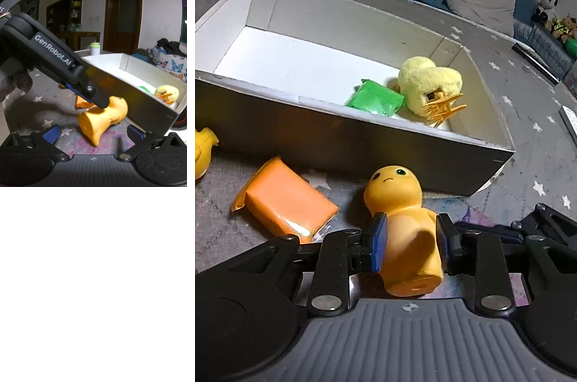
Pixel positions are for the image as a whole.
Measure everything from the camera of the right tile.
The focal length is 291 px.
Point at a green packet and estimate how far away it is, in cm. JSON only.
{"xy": [373, 100], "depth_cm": 26.5}
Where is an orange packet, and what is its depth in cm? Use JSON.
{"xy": [285, 203], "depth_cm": 17.2}
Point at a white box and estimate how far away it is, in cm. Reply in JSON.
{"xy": [339, 112], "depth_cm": 17.6}
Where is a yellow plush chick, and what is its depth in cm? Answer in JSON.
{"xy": [429, 85], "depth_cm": 28.7}
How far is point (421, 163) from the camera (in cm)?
23.0
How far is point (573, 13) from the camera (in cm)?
207.9
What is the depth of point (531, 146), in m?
0.417
